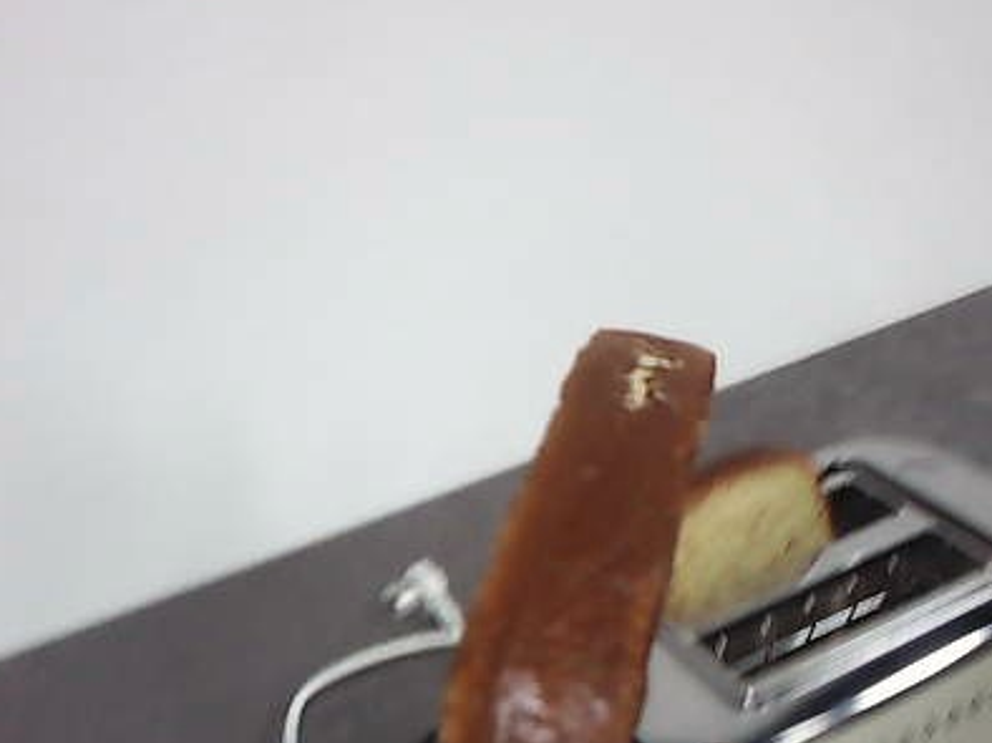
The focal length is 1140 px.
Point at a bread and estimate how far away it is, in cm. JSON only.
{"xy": [756, 525], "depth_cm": 52.9}
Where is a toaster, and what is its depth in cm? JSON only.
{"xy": [864, 716], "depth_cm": 45.1}
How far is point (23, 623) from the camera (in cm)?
81.1
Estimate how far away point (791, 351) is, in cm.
107.9
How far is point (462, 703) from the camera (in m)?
0.098
